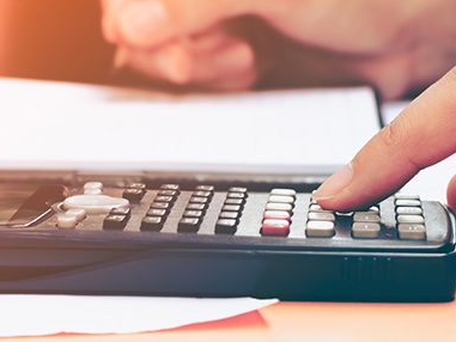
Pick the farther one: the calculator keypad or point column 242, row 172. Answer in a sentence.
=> That's point column 242, row 172.
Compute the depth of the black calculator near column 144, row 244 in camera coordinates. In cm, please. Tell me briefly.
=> Roughly 23 centimeters.
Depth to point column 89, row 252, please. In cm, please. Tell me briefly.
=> 23 centimeters, roughly.
